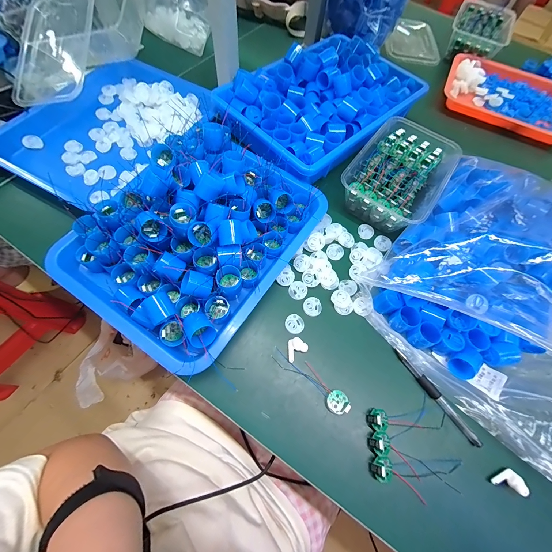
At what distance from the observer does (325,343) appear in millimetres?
340

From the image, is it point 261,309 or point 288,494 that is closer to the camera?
point 261,309

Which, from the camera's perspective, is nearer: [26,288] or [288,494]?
[288,494]

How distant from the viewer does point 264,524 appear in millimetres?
381

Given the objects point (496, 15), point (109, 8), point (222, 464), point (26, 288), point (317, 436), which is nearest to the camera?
point (317, 436)

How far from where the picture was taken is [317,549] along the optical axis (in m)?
0.441

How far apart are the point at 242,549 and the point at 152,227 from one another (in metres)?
0.441

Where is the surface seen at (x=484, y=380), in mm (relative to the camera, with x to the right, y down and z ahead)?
(264, 132, 323)

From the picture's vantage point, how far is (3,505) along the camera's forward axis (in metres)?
0.205

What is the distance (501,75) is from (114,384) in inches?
58.25

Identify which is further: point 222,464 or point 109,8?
point 109,8

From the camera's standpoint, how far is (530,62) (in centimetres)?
65.5

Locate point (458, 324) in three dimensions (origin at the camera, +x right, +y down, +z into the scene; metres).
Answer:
(0.237, 0.062, 0.332)

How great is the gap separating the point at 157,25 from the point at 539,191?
887 mm

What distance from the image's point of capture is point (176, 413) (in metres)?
0.455

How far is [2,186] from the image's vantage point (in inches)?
16.31

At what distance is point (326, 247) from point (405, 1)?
0.621 m

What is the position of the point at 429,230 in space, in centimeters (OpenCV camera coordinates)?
(22.6, -6.7, 37.7)

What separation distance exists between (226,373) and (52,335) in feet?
3.192

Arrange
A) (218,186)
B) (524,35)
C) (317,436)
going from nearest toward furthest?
1. (317,436)
2. (218,186)
3. (524,35)

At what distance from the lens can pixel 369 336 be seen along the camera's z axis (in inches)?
13.61

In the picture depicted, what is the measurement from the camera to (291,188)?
1.317 feet

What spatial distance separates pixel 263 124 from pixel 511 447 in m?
0.552
